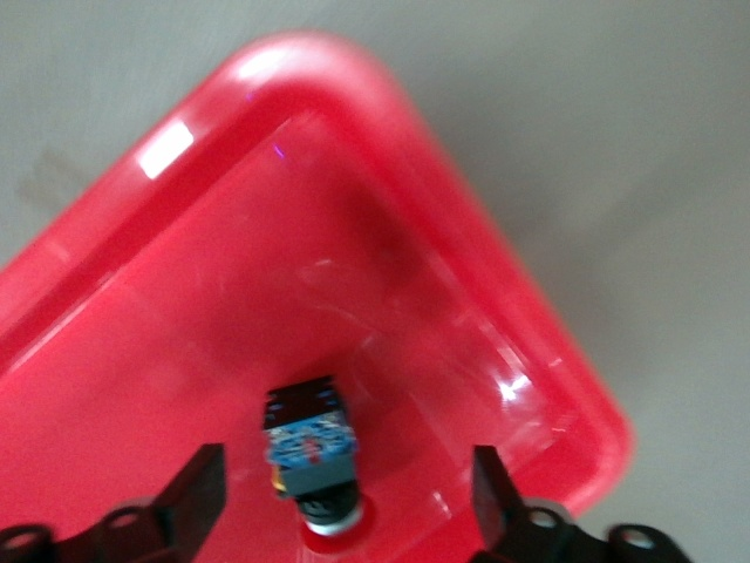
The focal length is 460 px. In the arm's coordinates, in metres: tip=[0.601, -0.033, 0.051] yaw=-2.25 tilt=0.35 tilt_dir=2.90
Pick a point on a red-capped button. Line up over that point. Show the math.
Red-capped button: at (309, 452)
Going straight down, the gripper lands at: (337, 371)
Gap right in the image ≈ -0.016 m
Gap up in the image ≈ -0.023 m
Image right, in the arm's axes = (cos(yaw), sin(yaw)) = (cos(-2.25), sin(-2.25)) = (-0.628, -0.778)
Image up, in the arm's axes = (-sin(yaw), cos(yaw)) = (0.778, -0.628)
Move = gap right * image right + gap up * image up = -0.016 * (-0.628, -0.778) + (-0.023) * (0.778, -0.628) = (-0.008, 0.027) m
New position = tip + move = (0.601, -0.033) + (-0.008, 0.027) = (0.593, -0.006) m
Distance to move = sqrt((-0.008)^2 + 0.027^2) = 0.028 m
Lined up to begin with (within 0.02 m)? 0.028 >= 0.02, so no
